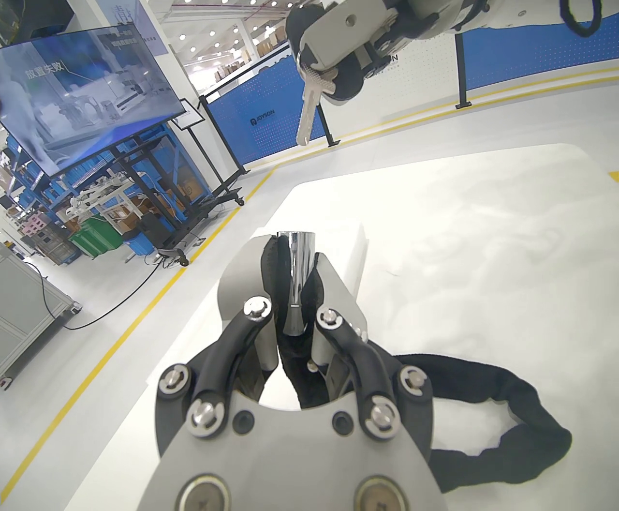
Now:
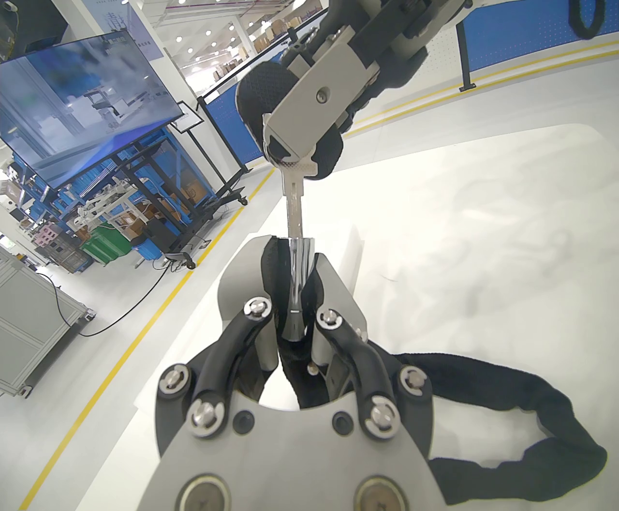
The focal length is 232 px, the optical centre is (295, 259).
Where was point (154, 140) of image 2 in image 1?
[153, 135]
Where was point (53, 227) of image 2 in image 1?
[42, 217]
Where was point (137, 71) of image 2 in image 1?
[141, 65]
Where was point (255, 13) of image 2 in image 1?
[259, 18]
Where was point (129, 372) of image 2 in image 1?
[115, 367]
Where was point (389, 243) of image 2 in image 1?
[392, 242]
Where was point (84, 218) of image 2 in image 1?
[77, 209]
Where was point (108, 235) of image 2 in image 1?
[99, 228]
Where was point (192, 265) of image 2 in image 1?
[185, 262]
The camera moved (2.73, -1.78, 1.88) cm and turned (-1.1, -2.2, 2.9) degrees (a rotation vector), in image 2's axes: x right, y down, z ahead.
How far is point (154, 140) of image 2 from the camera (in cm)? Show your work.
In image 1: (153, 135)
Lens distortion: small
With the camera's turn undone = (153, 135) rotated by (1.1, 2.2, -2.9) degrees = (158, 139)
Disparity in x = 158 − 154 = 4 px, too small to triangulate
Estimated depth ≈ 234.0 cm
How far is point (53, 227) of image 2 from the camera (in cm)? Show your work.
In image 1: (42, 217)
Lens distortion: too large to triangulate
Estimated depth ≈ 413.4 cm
